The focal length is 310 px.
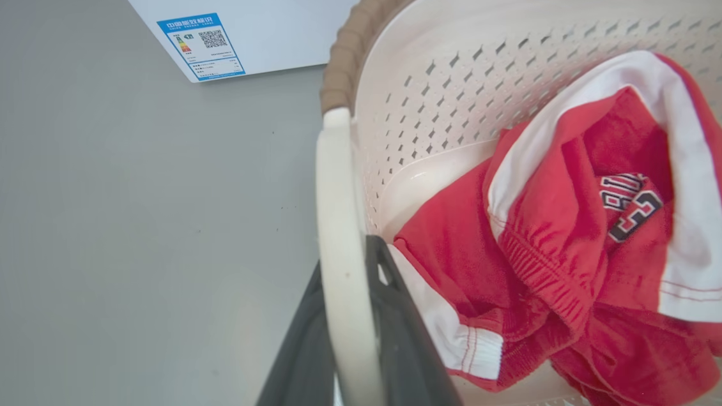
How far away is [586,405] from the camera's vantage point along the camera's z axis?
0.175 metres

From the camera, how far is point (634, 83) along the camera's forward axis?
17.9 centimetres

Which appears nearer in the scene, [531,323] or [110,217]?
[531,323]

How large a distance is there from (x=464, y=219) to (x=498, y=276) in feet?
0.128

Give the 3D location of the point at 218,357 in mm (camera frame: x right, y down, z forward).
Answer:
(-95, 103, 201)

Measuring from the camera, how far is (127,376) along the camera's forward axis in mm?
193

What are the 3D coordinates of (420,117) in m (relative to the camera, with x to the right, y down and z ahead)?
(0.035, -0.050, 0.187)

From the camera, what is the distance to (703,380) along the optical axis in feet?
0.496

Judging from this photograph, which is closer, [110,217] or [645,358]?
[645,358]

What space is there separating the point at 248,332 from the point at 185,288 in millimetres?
53

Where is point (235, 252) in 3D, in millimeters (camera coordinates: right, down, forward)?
(-88, 35, 219)

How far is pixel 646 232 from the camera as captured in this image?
0.166 metres

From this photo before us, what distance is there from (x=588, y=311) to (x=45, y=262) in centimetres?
34.6

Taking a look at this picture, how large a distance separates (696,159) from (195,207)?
12.13 inches

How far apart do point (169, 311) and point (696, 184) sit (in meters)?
0.323

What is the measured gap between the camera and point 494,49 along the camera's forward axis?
0.544ft

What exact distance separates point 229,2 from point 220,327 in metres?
0.206

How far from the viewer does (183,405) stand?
0.192 m

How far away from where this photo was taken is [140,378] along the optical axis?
0.194m

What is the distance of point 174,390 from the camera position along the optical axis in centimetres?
19.4
